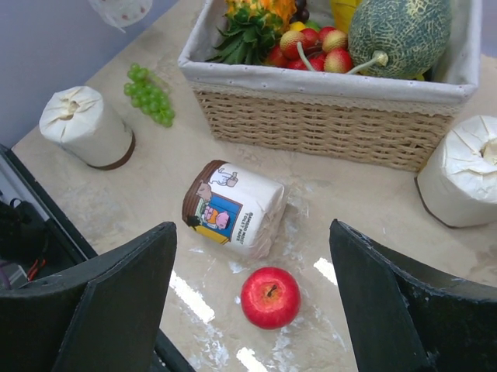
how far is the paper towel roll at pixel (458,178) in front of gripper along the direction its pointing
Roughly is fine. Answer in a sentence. Ignoring sideways offset, the paper towel roll at pixel (458,178) is ahead of the fingertips along the approach axis by 6 in.
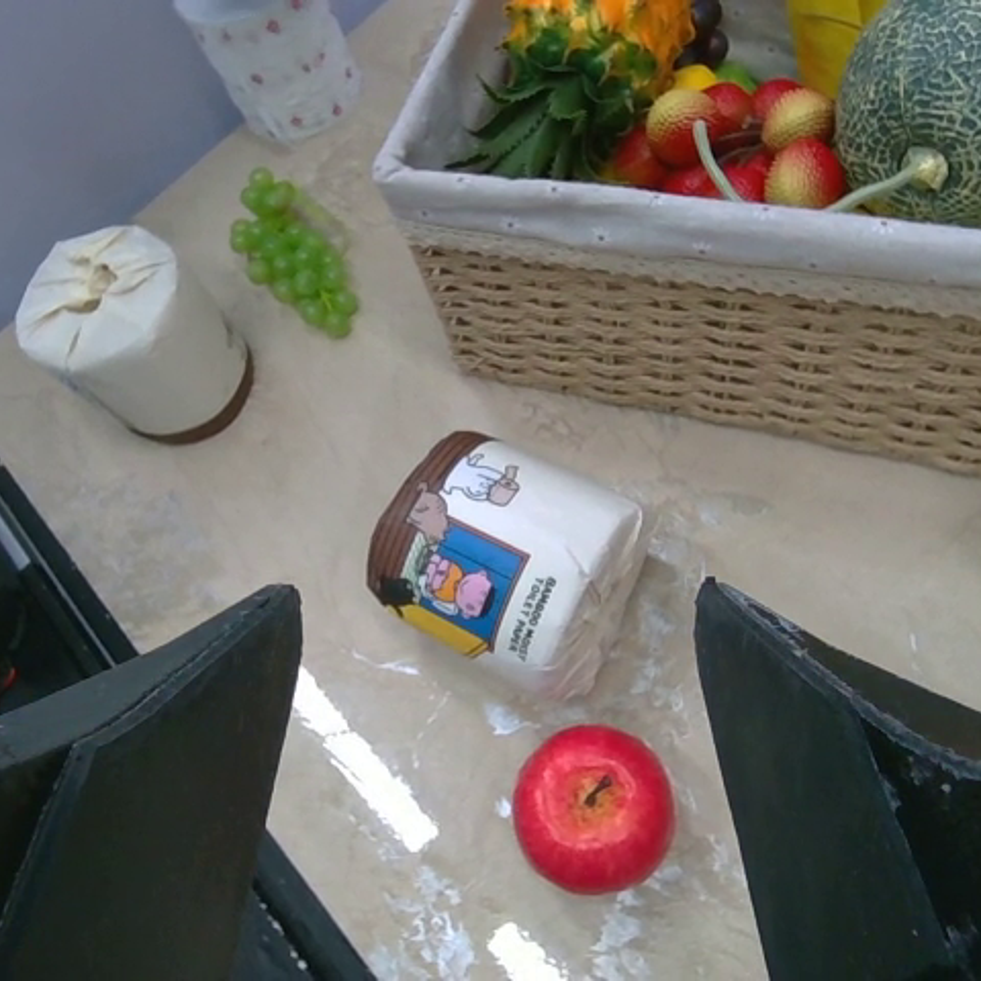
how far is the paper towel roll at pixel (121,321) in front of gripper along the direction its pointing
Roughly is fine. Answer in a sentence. Ignoring sideways offset, the paper towel roll at pixel (121,321) is ahead of the fingertips along the approach axis by 12 in.
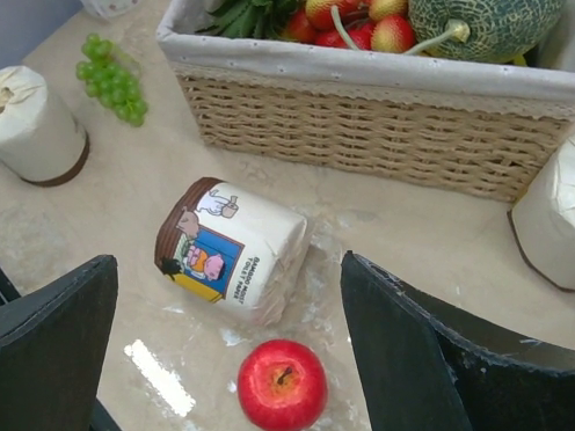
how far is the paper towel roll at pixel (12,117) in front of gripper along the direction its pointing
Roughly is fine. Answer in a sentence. Ignoring sideways offset, the paper towel roll at pixel (12,117) is ahead of the fingertips along the approach axis by 12 in.
